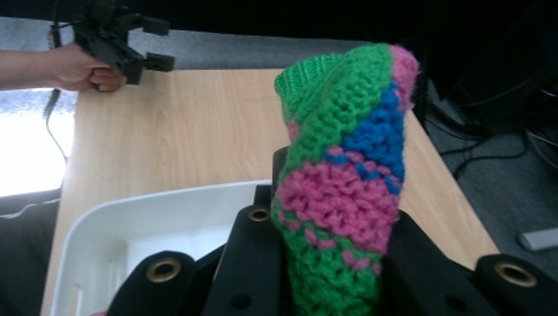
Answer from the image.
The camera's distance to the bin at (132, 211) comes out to 29.1 cm.
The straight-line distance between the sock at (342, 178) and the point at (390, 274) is 2.3 cm.
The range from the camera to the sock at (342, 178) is 6.4 cm.
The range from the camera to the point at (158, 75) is 50.7 cm.
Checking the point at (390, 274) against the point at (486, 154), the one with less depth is the point at (390, 274).
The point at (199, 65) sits 142.4 cm from the camera.
